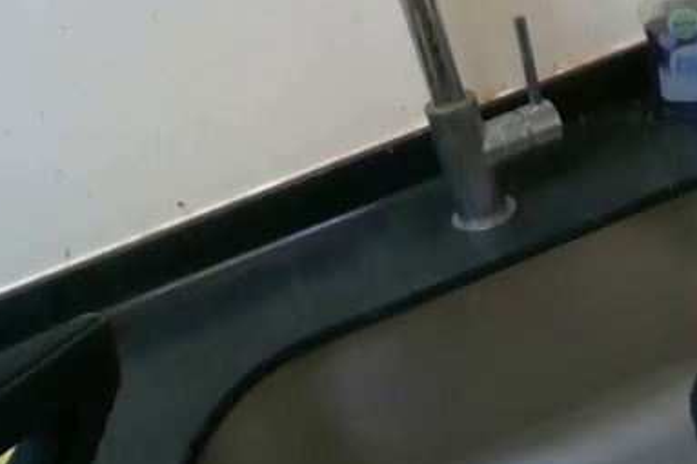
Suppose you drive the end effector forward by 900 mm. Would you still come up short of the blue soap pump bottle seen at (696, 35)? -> No.
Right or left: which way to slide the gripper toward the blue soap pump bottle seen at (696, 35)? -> From what I can see, right.
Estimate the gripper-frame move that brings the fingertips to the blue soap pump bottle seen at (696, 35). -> Move 219 mm right, 62 mm down and 384 mm forward.
